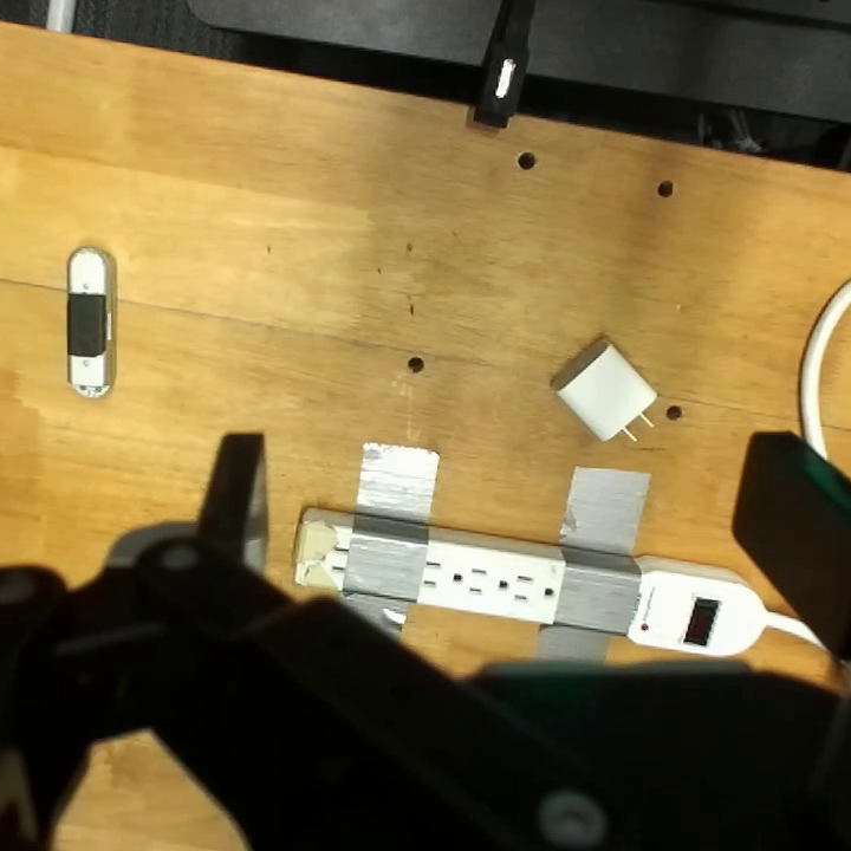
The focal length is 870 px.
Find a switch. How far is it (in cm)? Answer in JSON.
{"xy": [699, 622], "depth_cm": 53.4}
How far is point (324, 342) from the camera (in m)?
0.53
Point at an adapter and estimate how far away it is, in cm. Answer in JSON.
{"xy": [605, 391], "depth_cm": 50.5}
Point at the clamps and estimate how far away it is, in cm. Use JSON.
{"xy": [508, 70], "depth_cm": 47.1}
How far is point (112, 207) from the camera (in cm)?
52.1
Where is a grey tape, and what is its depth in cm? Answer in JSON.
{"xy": [604, 592], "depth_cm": 53.1}
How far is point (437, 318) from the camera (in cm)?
52.4
